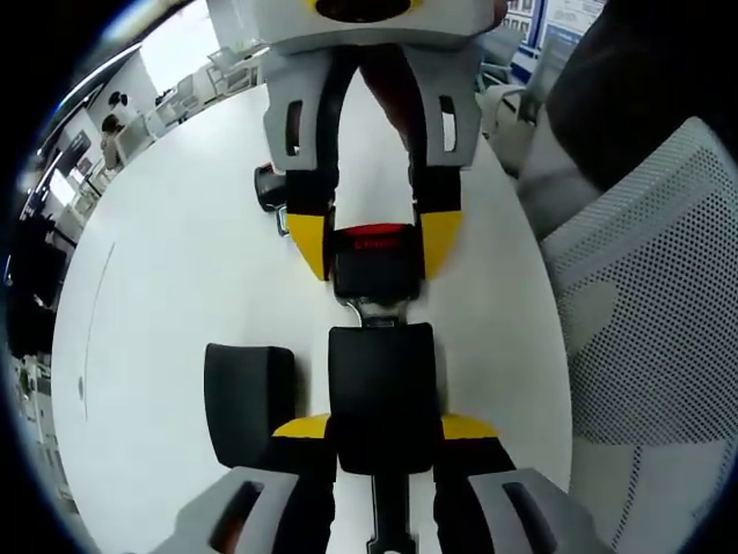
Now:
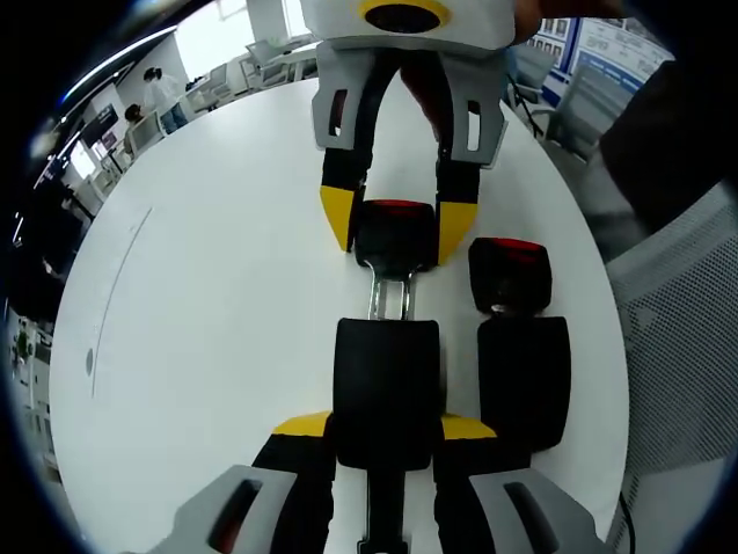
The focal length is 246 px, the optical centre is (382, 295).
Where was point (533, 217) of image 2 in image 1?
hidden
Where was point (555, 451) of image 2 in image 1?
hidden
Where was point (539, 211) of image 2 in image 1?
hidden
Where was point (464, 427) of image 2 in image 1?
on the gripper
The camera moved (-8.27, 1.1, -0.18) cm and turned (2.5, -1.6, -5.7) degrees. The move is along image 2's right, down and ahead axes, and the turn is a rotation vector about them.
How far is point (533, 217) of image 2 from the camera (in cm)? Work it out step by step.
In image 1: hidden, so can't triangulate
Depth by eye: about 18.4 cm
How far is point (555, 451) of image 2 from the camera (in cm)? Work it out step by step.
In image 1: hidden, so can't triangulate
Depth by eye: about 11.0 cm
